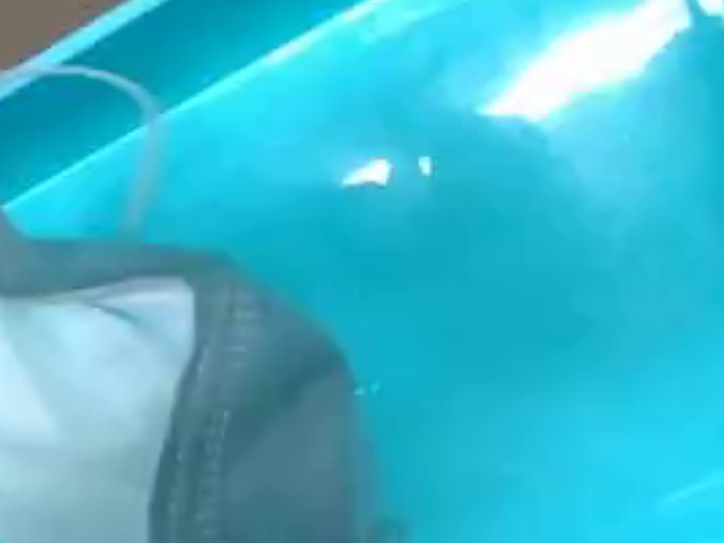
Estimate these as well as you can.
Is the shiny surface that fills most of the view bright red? No, the shiny surface is bright turquoise blue.
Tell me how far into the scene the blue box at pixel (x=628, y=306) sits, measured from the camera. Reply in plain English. Around 13 inches.
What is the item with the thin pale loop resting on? A shiny turquoise surface
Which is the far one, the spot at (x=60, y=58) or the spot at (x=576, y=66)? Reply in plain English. The spot at (x=576, y=66) is more distant.
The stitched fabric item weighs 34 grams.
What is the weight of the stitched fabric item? 34 grams
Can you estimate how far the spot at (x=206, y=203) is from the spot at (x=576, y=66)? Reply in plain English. Close to 5 inches.
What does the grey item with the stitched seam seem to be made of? It seems to be made of fabric.
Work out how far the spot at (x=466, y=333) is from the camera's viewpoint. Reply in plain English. Depth: 13 inches.
